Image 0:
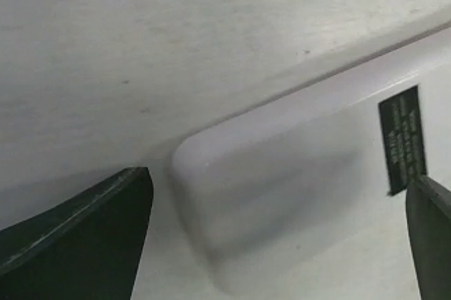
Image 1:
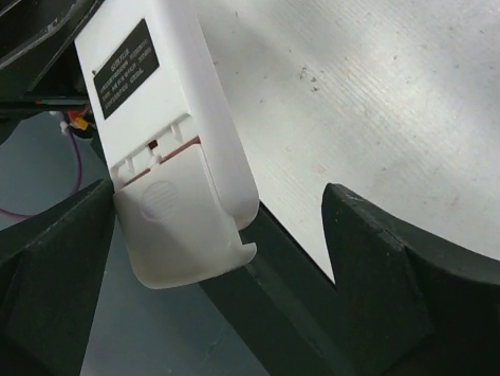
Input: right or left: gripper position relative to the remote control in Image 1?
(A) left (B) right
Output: B
